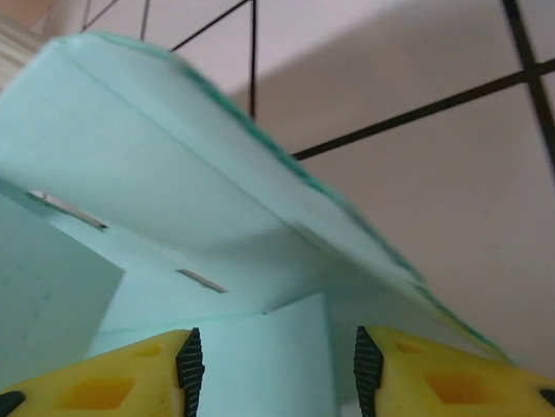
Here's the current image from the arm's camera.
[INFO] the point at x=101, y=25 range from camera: 32.6 centimeters
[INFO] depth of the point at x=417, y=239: 11.7 centimeters
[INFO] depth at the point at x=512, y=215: 10.4 centimeters
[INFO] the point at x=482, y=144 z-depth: 11.3 centimeters
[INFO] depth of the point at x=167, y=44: 24.6 centimeters
